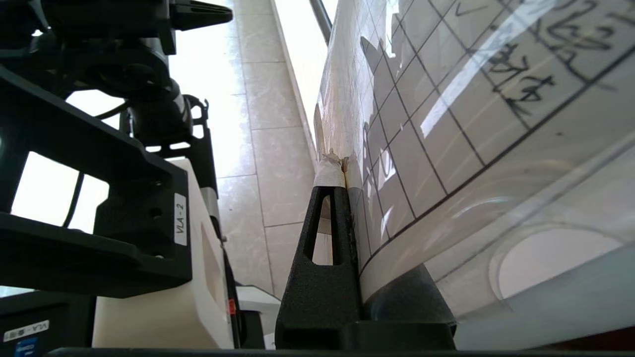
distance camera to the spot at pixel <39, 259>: 14.3 centimeters
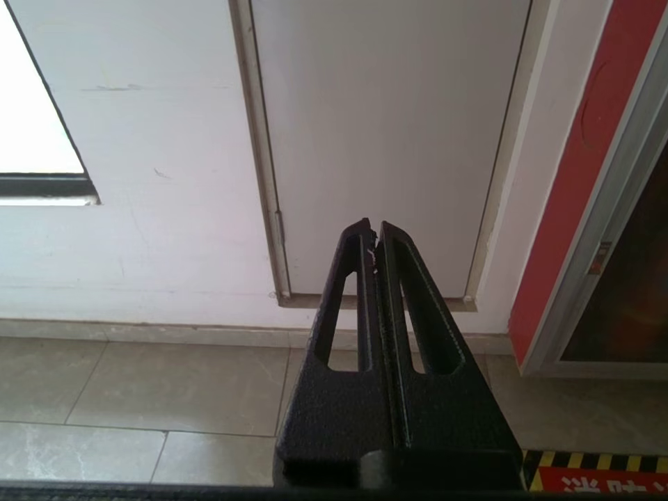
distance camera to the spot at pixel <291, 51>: 88.8 centimeters
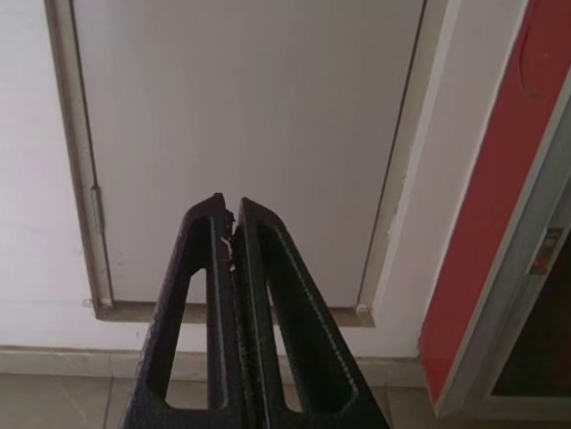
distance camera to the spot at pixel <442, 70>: 98.8 centimeters
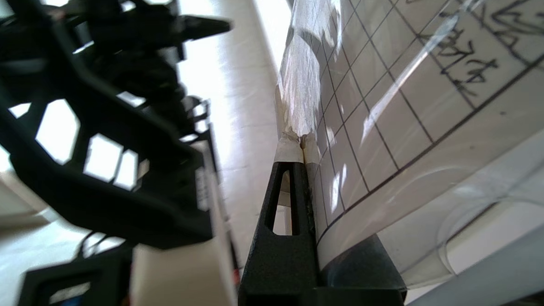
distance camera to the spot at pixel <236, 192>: 157.2 centimeters
